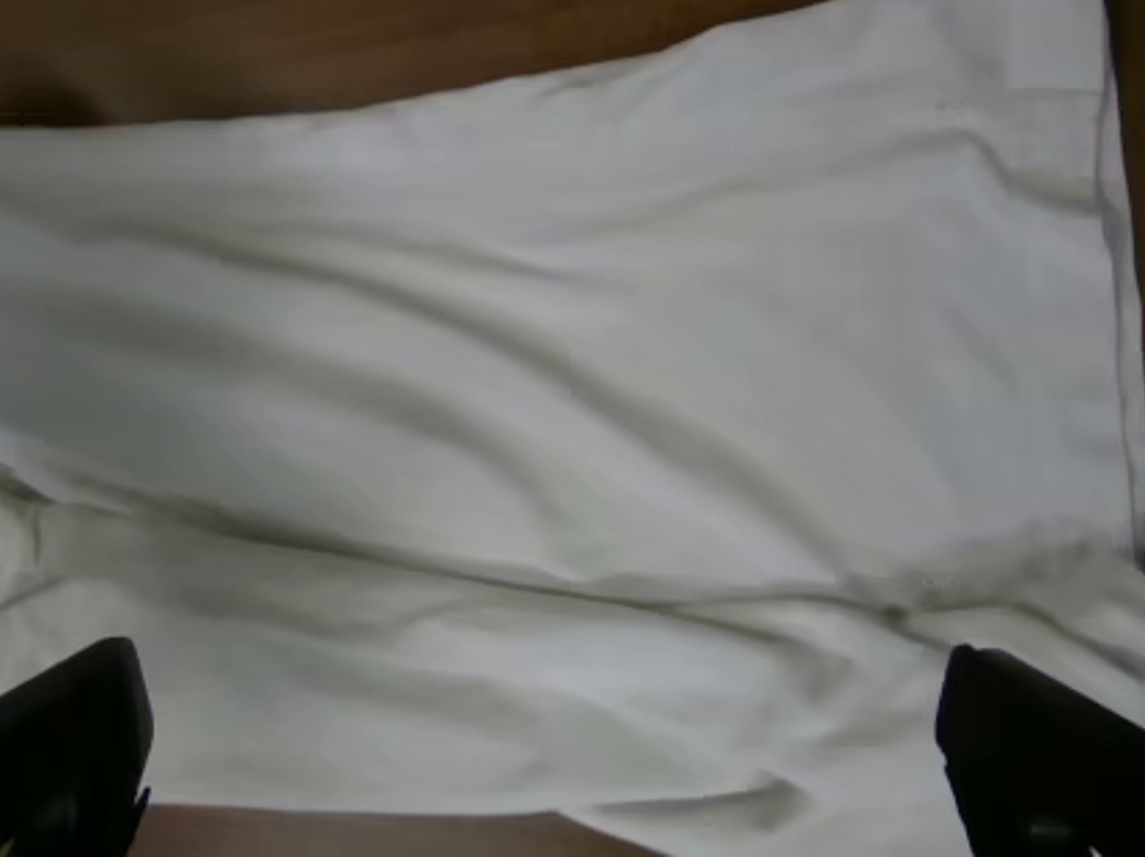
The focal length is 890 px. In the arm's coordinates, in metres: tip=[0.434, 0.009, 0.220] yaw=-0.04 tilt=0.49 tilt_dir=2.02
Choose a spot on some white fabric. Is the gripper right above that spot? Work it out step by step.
White fabric: at (550, 407)
Going straight down, the gripper lands at: (724, 456)
Gap right in the picture ≈ -0.066 m
Gap up in the picture ≈ 0.016 m
Picture right, in the arm's axes = (cos(yaw), sin(yaw)) = (cos(-0.04), sin(-0.04)) = (0.999, -0.040)
Picture up, in the arm's axes = (-sin(yaw), cos(yaw)) = (0.040, 0.999)
Move = gap right · picture right + gap up · picture up = -0.066 · (0.999, -0.040) + 0.016 · (0.040, 0.999) = (-0.065, 0.019) m
Target = tip + move = (0.434, 0.009) + (-0.065, 0.019) = (0.369, 0.028) m
Length of the move = √((-0.065)² + 0.019²) = 0.068 m
Lined up (within 0.02 m)? 0.068 ≥ 0.02, so no
